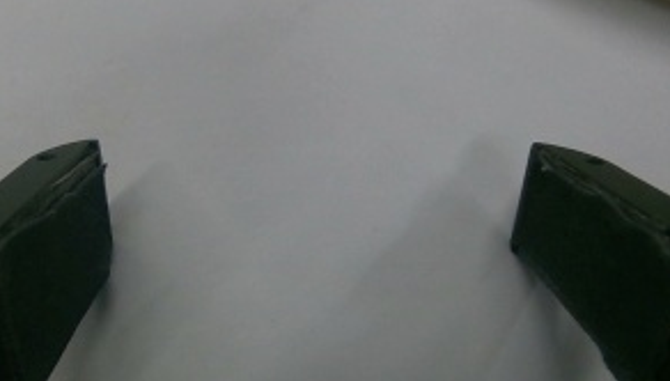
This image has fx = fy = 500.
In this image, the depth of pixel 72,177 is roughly 7 cm.
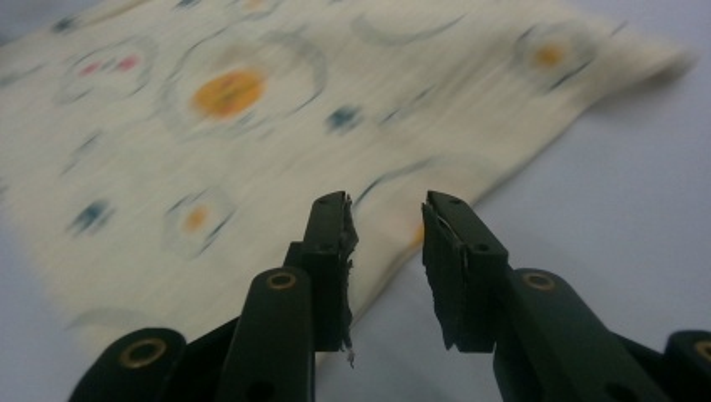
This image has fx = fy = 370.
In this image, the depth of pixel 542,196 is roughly 15 cm.
